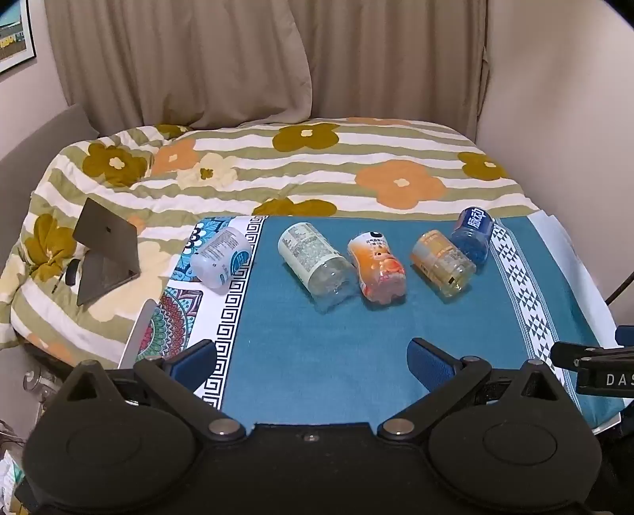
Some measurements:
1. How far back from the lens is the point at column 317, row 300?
Roughly 0.383m.
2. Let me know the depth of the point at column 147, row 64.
Roughly 1.001m.
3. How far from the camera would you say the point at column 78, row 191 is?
Roughly 0.830m.
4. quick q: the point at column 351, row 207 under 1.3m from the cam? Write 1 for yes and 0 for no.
1
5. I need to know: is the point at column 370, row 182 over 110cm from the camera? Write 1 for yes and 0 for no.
0
